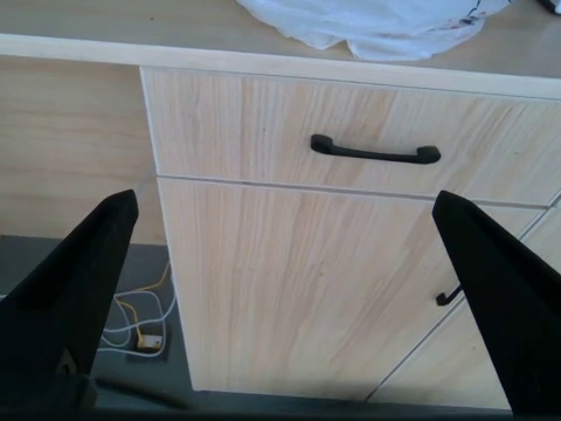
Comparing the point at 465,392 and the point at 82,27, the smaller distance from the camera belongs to the point at 82,27.
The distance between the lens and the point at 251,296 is 61.8 cm.
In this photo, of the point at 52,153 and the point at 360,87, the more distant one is the point at 52,153.
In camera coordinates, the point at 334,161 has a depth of 40.7 cm.
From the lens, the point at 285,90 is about 34.4 cm away.
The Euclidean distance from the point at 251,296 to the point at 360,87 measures 38.2 cm.
